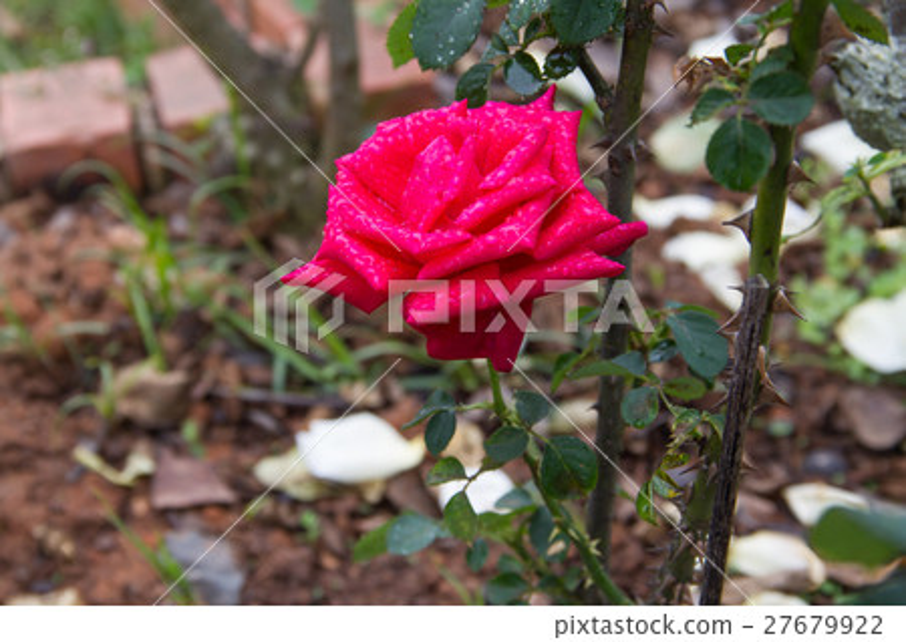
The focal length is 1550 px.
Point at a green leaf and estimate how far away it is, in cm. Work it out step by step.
Location: (739, 153)
Edges: (733, 188), (743, 119)
Size in pixels = sqrt((743 - 733)**2 + (188 - 119)**2) = 70 px
Actual size ~ 2.0 cm
Depth = focal length * actual size / size in pixels = 1550 * 2.0 / 70 = 44.3 cm
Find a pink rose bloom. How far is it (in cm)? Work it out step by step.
Location: (466, 222)
Edges: (284, 278), (643, 226)
Size in pixels = sqrt((643 - 284)**2 + (278 - 226)**2) = 363 px
Actual size ~ 10.9 cm
Depth = focal length * actual size / size in pixels = 1550 * 10.9 / 363 = 46.5 cm
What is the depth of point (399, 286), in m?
0.466
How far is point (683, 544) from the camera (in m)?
0.554
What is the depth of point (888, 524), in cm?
36.3
